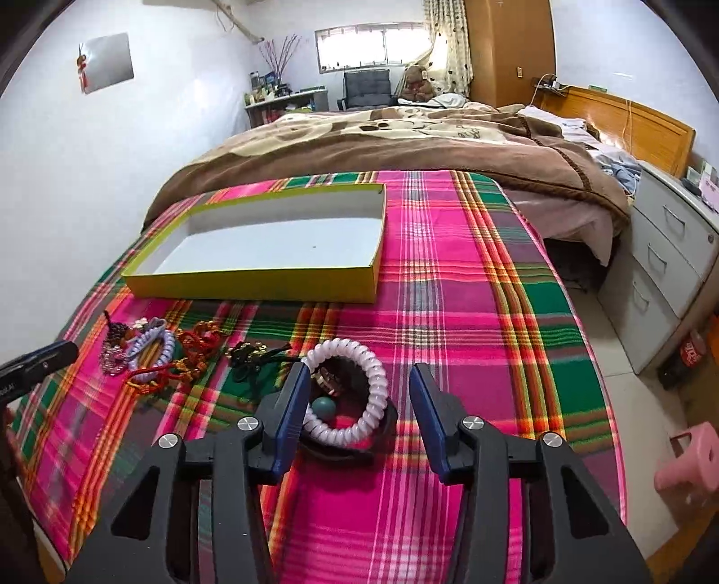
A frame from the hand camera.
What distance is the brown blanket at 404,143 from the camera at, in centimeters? 74.7
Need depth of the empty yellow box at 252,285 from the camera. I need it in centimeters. 20.2
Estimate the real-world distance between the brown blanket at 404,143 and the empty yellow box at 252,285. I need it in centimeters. 75.8
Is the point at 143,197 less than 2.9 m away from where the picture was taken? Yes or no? yes
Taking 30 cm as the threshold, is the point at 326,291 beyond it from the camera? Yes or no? no
